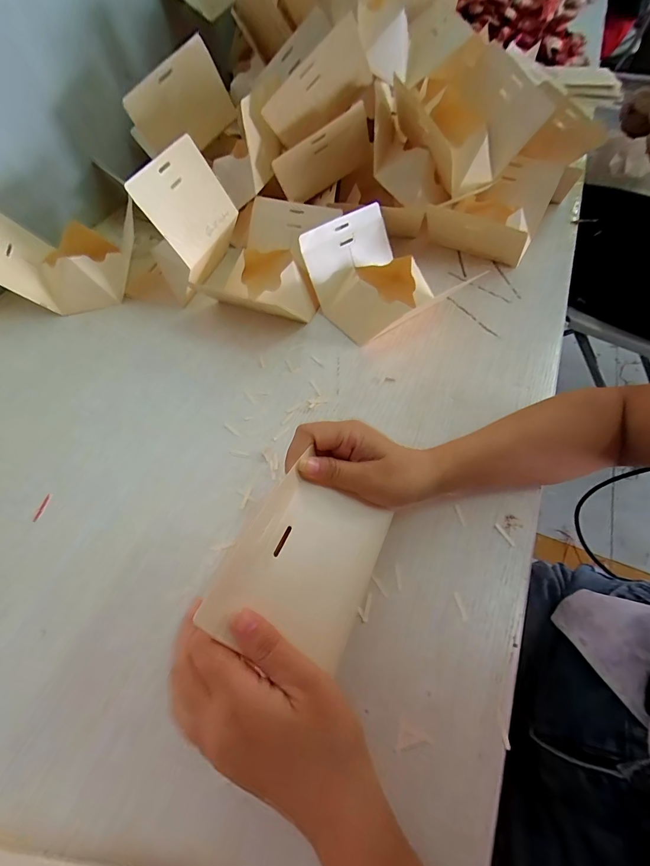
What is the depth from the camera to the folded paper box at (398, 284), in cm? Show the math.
Opposite edges: (353, 341), (485, 264)
Real size across the line of sight ≈ 18.5 cm
Size in the image = √((485 - 353)² + (341 - 264)²) = 153 px
Focal length ≈ 370 px
Distance = focal length · real size / size in the image = 370 · 18.5 / 153 = 44.7 cm
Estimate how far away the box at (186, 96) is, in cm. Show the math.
Opposite edges: (138, 144), (219, 75)
Real size across the line of sight ≈ 13.7 cm
Size in the image = √((219 - 138)² + (144 - 75)²) = 106 px
Distance = focal length · real size / size in the image = 370 · 13.7 / 106 = 47.8 cm
